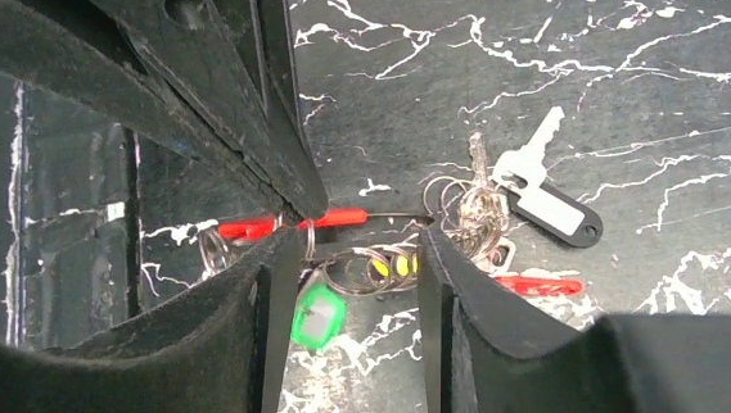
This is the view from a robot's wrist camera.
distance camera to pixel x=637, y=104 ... 28.1 centimeters
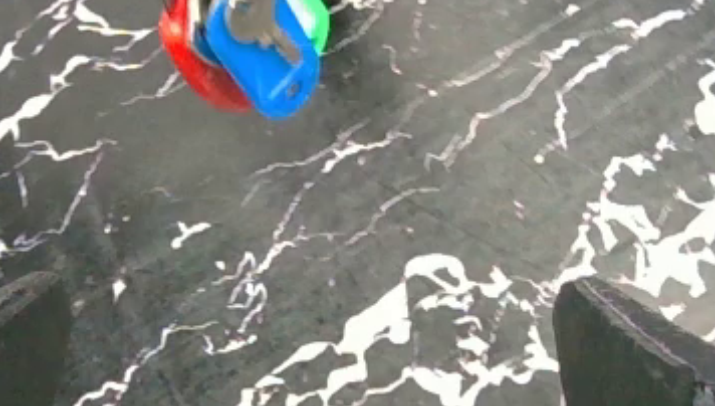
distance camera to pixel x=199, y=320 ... 32.1 centimeters
